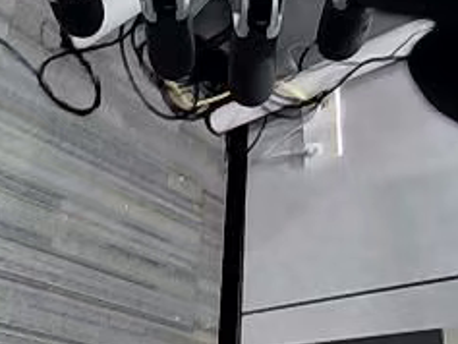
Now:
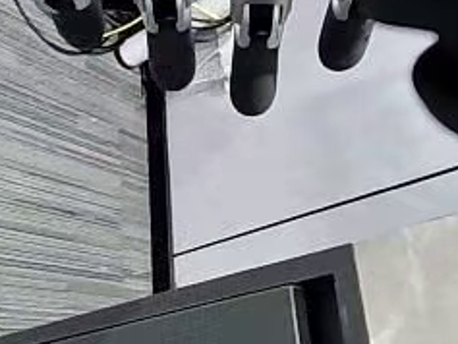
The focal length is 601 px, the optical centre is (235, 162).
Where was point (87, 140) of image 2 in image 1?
[174, 197]
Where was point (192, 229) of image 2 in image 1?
[262, 290]
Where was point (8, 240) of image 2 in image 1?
[99, 282]
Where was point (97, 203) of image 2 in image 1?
[177, 256]
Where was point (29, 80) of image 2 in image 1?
[131, 139]
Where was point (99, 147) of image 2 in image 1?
[183, 205]
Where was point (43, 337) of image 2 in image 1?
out of view
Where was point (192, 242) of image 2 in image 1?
[261, 303]
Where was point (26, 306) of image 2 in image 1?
out of view
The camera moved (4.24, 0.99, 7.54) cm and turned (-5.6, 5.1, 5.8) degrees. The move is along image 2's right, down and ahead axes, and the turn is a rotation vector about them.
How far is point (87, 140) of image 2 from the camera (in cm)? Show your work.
In image 1: (174, 197)
Lens distortion: small
Corrected for the turn = (174, 197) rotated by (5.6, -5.1, -5.8) degrees = (120, 147)
Shift in x = 120 - 87 = 33 px
Pixels from centre = 120 - 235 = -115 px
Depth = (focal length * move right - pixels from centre * move ahead) / shift = (601 * 4.24 - (-115) * 7.54) / 33 = (2548.24 - (-867.1)) / 33 = 3415.34 / 33 = 103.5 cm
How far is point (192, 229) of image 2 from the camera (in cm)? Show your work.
In image 1: (262, 290)
Lens distortion: small
Corrected for the turn = (262, 290) rotated by (5.6, -5.1, -5.8) degrees = (218, 229)
Shift in x = 218 - 192 = 26 px
Pixels from centre = 218 - 235 = -17 px
Depth = (focal length * move right - pixels from centre * move ahead) / shift = (601 * 4.24 - (-17) * 7.54) / 26 = (2548.24 - (-128.18)) / 26 = 2676.42 / 26 = 102.9 cm
